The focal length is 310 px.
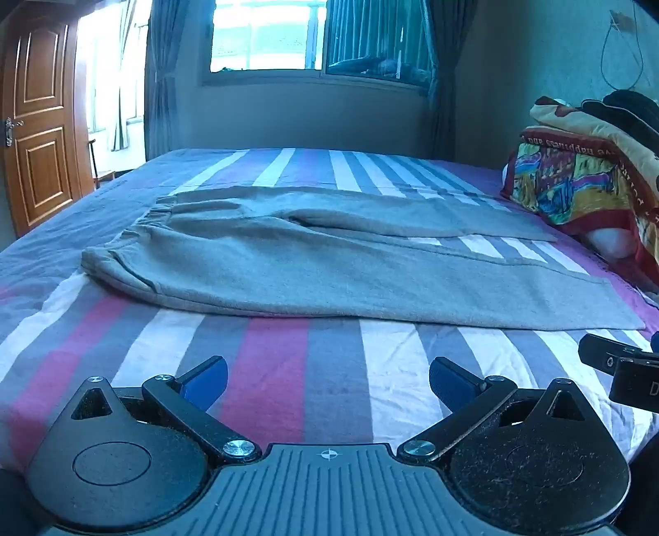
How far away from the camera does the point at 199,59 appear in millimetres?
1445

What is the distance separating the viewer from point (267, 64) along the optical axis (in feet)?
5.692

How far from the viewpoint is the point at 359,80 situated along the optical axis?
1671mm

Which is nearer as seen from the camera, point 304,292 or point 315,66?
point 304,292

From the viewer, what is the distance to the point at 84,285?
0.956 feet

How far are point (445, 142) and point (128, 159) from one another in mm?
3274

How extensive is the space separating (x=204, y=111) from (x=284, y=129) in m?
0.538

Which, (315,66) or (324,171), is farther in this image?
(315,66)

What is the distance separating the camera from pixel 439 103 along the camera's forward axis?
1669 millimetres

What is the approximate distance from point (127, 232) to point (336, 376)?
0.370m

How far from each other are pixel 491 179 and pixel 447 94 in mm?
1021

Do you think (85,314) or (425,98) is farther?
(425,98)

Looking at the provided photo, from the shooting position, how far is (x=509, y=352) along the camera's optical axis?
245 millimetres

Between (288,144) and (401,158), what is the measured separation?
2.888ft

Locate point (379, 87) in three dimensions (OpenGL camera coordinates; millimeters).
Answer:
(308, 1268, -1691)

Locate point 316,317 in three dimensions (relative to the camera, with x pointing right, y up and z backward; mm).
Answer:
(-14, -30, -274)

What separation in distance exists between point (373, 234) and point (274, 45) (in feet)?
6.854

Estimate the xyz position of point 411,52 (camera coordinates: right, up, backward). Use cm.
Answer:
(59.2, 172.7, -178.5)

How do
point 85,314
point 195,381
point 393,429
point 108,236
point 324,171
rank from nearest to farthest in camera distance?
point 195,381
point 393,429
point 85,314
point 108,236
point 324,171

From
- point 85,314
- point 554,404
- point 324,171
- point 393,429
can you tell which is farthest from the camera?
point 324,171

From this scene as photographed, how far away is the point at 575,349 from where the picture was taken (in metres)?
0.251

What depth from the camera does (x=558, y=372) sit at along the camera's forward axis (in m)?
0.220

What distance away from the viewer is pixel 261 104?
5.444 ft
